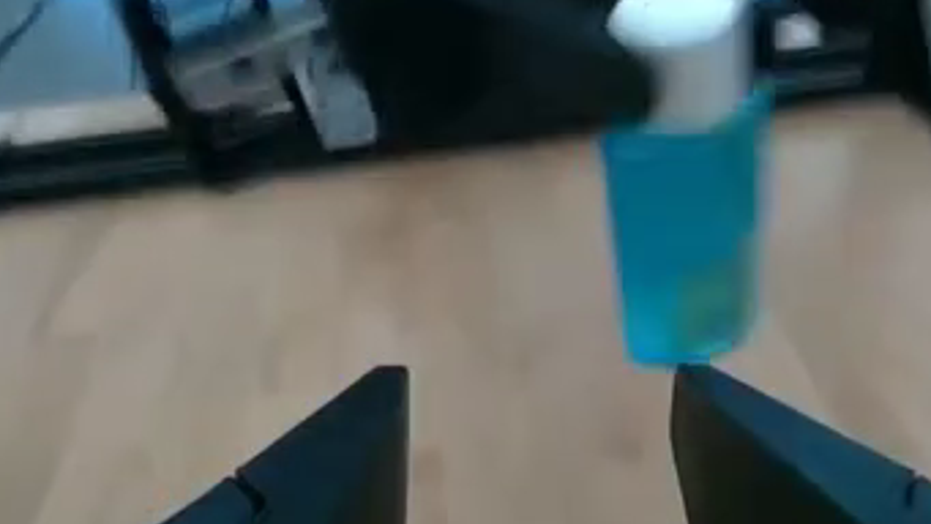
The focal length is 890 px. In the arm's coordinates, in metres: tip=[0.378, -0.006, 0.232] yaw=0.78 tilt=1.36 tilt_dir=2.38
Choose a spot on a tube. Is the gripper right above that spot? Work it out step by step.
Tube: at (692, 208)
Spot straight below the gripper: below the image
Gap right in the image ≈ 0.034 m
Gap up in the image ≈ 0.070 m
Image right, in the arm's axes = (cos(yaw), sin(yaw)) = (cos(0.78), sin(0.78)) = (0.711, 0.703)
Image up, in the arm's axes = (-sin(yaw), cos(yaw)) = (-0.703, 0.711)
Move = gap right × image right + gap up × image up = 0.034 × (0.711, 0.703) + 0.070 × (-0.703, 0.711) = (-0.025, 0.074) m
New position = tip + move = (0.378, -0.006) + (-0.025, 0.074) = (0.353, 0.068) m
Distance to move = √((-0.025)² + 0.074²) = 0.078 m
Lined up (within 0.02 m)? 0.078 ≥ 0.02, so no
